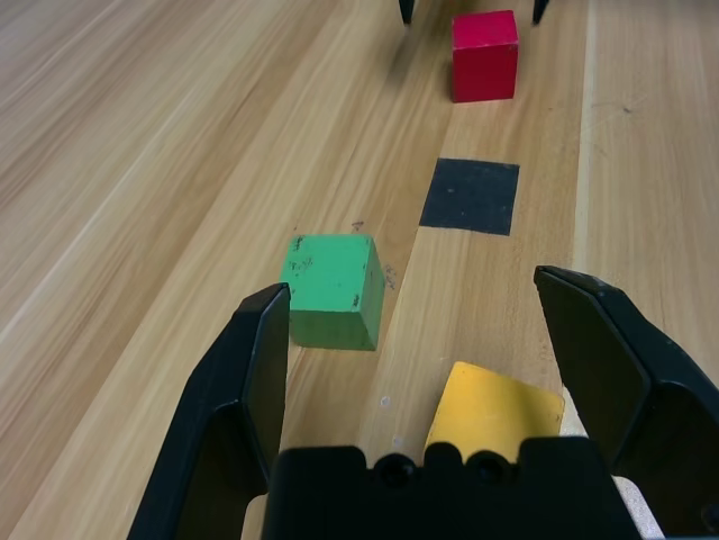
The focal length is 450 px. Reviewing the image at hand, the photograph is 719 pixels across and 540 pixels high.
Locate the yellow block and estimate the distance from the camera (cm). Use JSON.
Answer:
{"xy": [494, 412], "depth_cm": 14.8}

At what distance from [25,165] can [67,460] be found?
0.261 m

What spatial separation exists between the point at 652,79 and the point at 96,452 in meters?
0.380

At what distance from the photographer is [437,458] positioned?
2.48 inches

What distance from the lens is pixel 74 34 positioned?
47.5 cm

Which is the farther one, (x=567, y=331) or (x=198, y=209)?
(x=198, y=209)

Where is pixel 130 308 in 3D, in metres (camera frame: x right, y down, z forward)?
(-0.131, 0.022, 0.252)

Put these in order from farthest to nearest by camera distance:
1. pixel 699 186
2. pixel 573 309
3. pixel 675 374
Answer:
pixel 699 186 → pixel 573 309 → pixel 675 374

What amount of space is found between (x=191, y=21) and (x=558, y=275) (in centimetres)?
47.2

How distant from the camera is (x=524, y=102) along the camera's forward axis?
29.1 cm

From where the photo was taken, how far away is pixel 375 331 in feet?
0.691

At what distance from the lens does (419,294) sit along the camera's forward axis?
0.224 m

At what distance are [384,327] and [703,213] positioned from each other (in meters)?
0.169

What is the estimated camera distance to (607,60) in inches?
11.79

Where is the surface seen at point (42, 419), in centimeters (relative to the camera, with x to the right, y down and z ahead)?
(-16.0, 7.5, 22.2)

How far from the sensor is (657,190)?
23.4 centimetres

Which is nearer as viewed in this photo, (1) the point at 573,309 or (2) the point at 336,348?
(1) the point at 573,309

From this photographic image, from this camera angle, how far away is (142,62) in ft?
1.362
